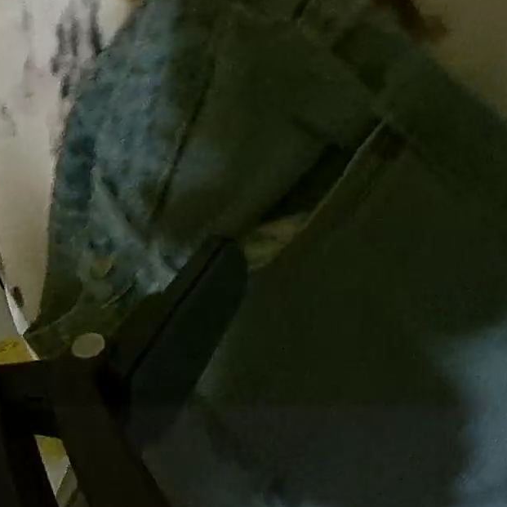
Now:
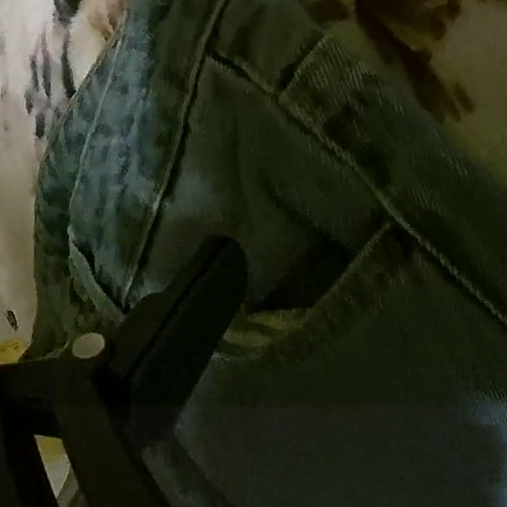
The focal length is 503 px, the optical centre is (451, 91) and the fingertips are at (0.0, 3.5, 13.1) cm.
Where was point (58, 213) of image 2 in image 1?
[81, 163]
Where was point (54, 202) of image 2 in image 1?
[78, 152]
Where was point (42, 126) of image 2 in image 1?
[67, 87]
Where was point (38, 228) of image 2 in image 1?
[57, 185]
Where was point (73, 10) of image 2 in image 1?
out of view
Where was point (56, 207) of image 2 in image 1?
[80, 157]
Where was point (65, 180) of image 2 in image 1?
[91, 128]
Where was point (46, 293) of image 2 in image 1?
[59, 252]
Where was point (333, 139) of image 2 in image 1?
[338, 56]
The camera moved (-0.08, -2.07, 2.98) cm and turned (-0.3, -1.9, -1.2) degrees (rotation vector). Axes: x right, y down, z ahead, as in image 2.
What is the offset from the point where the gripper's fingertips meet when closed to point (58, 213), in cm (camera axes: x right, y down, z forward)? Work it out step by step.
In image 1: (81, 163)
Lens distortion: too large to triangulate
Depth: about 14.4 cm
Right of the camera: about -15.1 cm
Down from the camera: about 4.7 cm
From the fingertips = (right, down, depth) - fingertips = (-15.1, 4.7, 14.4) - (0.0, 3.5, 13.1) = (-15.1, 1.2, 1.3) cm
Between the fingers? no
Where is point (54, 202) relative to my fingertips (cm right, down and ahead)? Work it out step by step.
In image 1: (78, 152)
Lens distortion: too large to triangulate
Depth: about 14.3 cm
Right of the camera: about -15.1 cm
Down from the camera: about 4.2 cm
From the fingertips = (right, down, depth) - fingertips = (-15.1, 4.2, 14.3) - (0.0, 3.5, 13.1) = (-15.1, 0.7, 1.2) cm
Between the fingers? no
